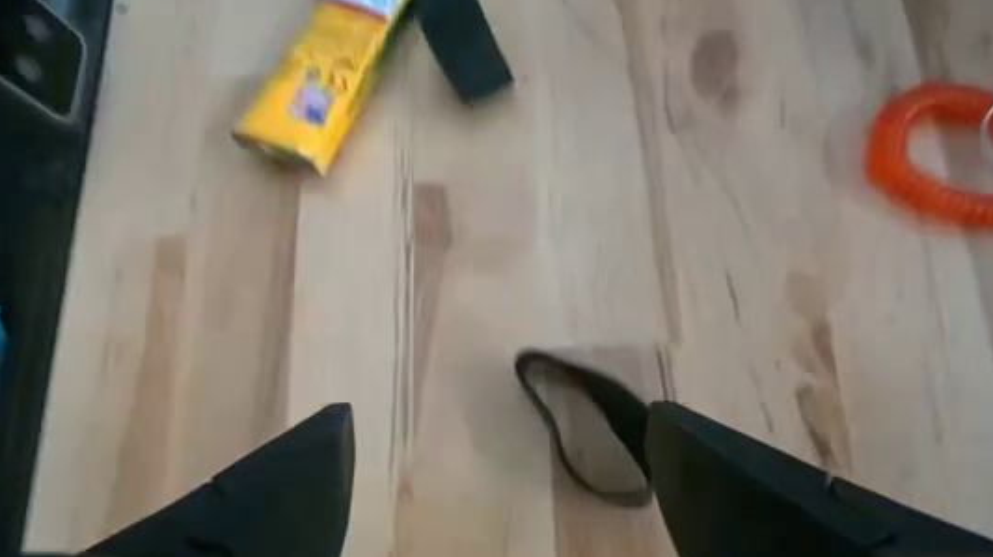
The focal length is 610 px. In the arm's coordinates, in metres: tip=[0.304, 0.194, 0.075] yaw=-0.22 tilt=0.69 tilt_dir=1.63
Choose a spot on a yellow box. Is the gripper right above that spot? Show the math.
Yellow box: at (300, 116)
Spot straight below the gripper: (549, 457)
Offset right in the image ≈ -0.081 m
Offset up in the image ≈ 0.117 m
Image right, in the arm's axes = (cos(yaw), sin(yaw)) = (cos(-0.22), sin(-0.22)) = (0.976, -0.218)
Image up, in the arm's axes = (-sin(yaw), cos(yaw)) = (0.218, 0.976)
Move = offset right × image right + offset up × image up = -0.081 × (0.976, -0.218) + 0.117 × (0.218, 0.976) = (-0.054, 0.132) m
Goal = tip + move = (0.304, 0.194) + (-0.054, 0.132) = (0.250, 0.326) m
Length of the move = √((-0.054)² + 0.132²) = 0.143 m
Lined up (within 0.02 m)? 0.143 ≥ 0.02, so no
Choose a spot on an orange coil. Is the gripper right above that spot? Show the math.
Orange coil: at (954, 105)
Spot straight below the gripper: (549, 457)
Offset right in the image ≈ 0.135 m
Offset up in the image ≈ 0.109 m
Image right, in the arm's axes = (cos(yaw), sin(yaw)) = (cos(-0.22), sin(-0.22)) = (0.976, -0.218)
Image up, in the arm's axes = (-sin(yaw), cos(yaw)) = (0.218, 0.976)
Move = offset right × image right + offset up × image up = 0.135 × (0.976, -0.218) + 0.109 × (0.218, 0.976) = (0.156, 0.077) m
Goal = tip + move = (0.304, 0.194) + (0.156, 0.077) = (0.460, 0.271) m
Length of the move = √(0.156² + 0.077²) = 0.174 m
Lined up (within 0.02 m)? 0.174 ≥ 0.02, so no
